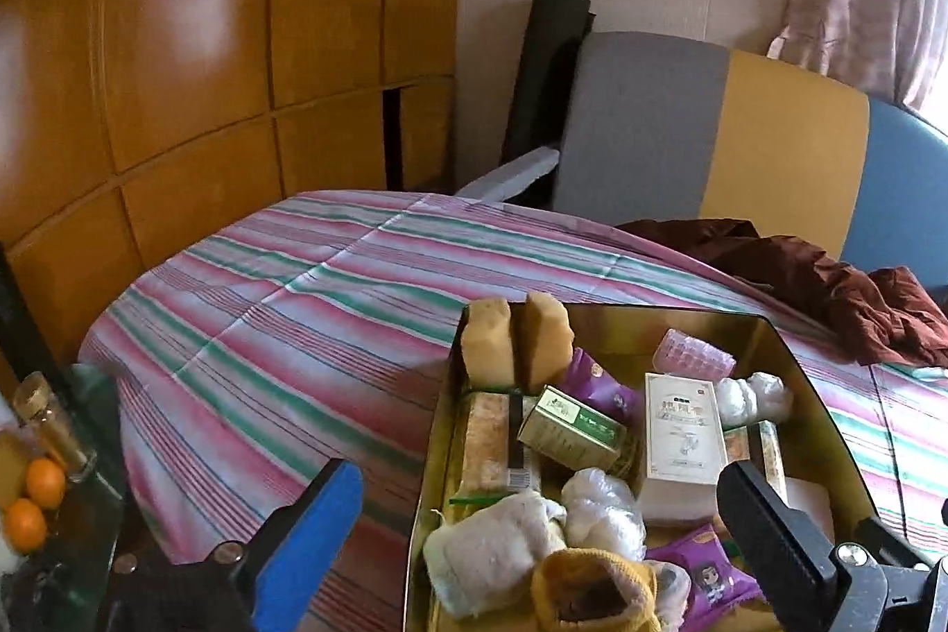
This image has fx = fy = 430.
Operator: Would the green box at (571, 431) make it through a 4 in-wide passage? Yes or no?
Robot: yes
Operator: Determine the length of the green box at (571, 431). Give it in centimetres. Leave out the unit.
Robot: 6.1
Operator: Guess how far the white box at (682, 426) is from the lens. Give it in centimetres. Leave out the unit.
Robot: 25.1
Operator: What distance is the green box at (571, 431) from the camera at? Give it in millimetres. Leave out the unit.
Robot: 255
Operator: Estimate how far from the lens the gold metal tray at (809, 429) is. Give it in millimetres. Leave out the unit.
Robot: 280
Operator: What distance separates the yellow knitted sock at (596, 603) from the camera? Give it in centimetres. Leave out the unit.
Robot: 15.8
